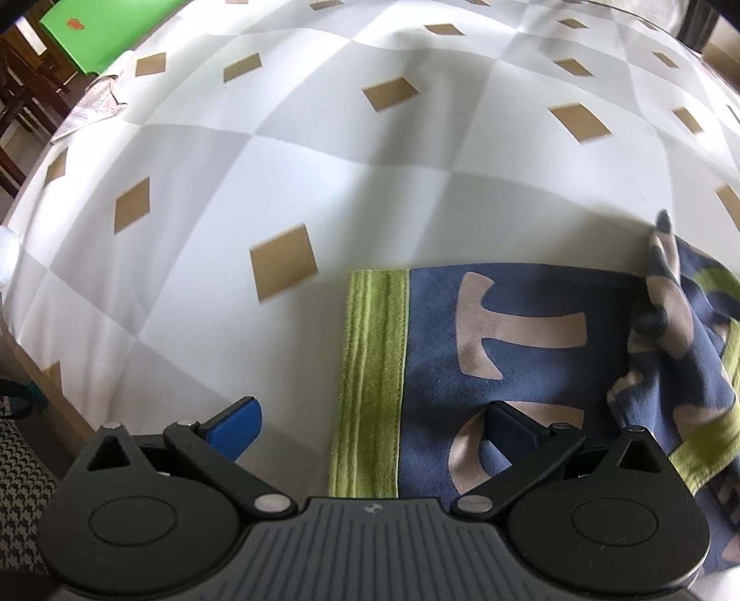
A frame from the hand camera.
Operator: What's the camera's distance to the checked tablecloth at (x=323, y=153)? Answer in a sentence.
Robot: I'd say 24 centimeters.
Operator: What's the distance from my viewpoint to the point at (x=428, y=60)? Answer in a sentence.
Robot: It's roughly 26 centimeters from the lens.
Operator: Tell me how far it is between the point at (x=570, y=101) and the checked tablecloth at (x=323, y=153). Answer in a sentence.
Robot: The distance is about 21 centimeters.
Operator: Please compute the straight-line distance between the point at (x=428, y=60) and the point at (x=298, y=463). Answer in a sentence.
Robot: They're about 36 centimeters apart.
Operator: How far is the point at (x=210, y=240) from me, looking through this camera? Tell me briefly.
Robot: Maybe 23 centimeters.
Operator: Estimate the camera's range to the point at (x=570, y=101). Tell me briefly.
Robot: Roughly 21 centimeters from the viewpoint.
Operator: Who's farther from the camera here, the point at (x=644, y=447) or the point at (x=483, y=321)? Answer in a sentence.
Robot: It would be the point at (x=483, y=321).
